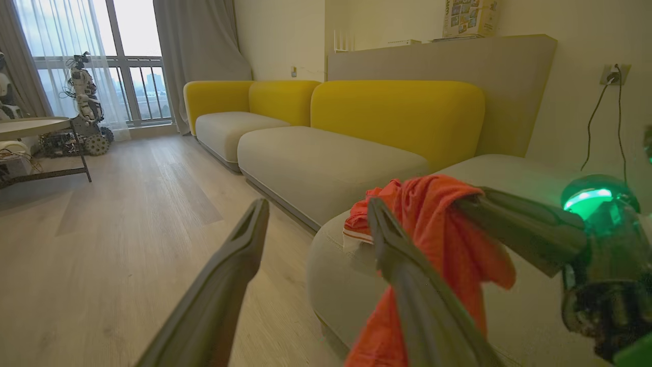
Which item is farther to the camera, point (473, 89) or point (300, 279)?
point (473, 89)

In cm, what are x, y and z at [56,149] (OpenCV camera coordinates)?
(-256.4, -24.4, 227.5)

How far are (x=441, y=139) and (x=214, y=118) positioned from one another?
1872mm

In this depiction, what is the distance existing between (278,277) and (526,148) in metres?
1.282

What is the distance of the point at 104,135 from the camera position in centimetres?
255.7

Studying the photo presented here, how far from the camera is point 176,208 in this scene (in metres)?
1.391

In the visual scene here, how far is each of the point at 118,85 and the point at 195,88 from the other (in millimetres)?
1162

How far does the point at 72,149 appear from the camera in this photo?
2.296 metres

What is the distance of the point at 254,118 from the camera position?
2.086 m

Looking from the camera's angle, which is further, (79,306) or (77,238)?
(77,238)

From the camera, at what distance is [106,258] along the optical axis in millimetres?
994

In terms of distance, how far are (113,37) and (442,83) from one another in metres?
3.460

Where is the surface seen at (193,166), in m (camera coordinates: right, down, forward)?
(-1.064, -0.067, 2.024)

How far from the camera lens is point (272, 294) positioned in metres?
0.830

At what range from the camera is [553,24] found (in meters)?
1.082

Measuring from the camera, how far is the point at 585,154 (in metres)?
1.069

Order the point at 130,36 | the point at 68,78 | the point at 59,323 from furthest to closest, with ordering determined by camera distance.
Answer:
the point at 130,36
the point at 68,78
the point at 59,323

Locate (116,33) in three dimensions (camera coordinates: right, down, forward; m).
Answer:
(-2.319, -1.583, 2.680)

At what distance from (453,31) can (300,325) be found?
1649mm

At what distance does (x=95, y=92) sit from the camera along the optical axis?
2.383 m

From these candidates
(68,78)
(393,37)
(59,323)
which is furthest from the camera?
(68,78)

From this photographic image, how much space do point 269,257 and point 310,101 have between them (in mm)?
1262

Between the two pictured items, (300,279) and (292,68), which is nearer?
(300,279)
